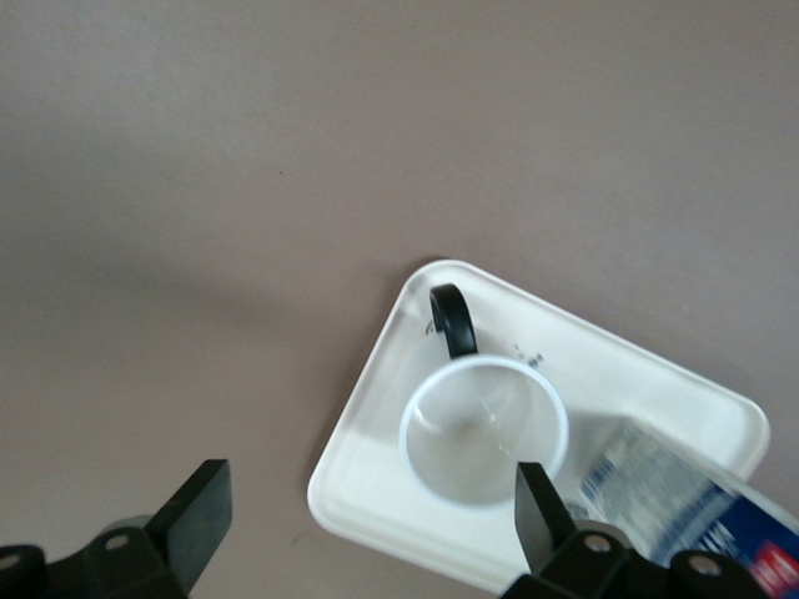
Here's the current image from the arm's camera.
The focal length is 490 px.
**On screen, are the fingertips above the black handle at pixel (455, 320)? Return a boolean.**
False

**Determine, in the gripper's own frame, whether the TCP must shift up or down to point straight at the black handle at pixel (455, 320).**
Up

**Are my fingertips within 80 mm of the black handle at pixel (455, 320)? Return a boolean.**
False

